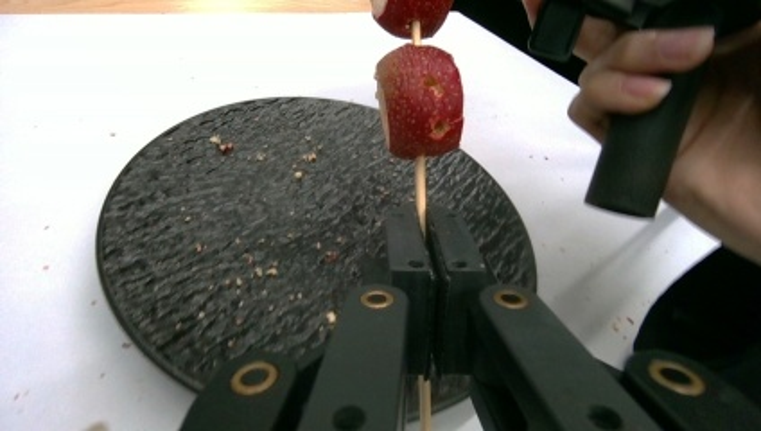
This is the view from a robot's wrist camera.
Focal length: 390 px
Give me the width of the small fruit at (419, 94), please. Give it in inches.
It measures about 0.8 inches.

